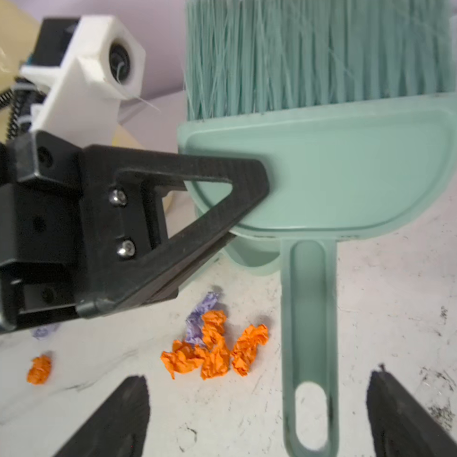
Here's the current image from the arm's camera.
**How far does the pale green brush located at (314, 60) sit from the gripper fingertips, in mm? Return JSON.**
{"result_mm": 121}

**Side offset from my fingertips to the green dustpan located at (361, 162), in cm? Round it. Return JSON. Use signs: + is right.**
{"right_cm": 4}

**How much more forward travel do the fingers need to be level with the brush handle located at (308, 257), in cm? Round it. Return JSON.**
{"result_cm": 5}

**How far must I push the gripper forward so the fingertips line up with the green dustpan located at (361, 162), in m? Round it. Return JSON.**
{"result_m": 0.06}

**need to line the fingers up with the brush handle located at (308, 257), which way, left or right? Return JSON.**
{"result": "right"}

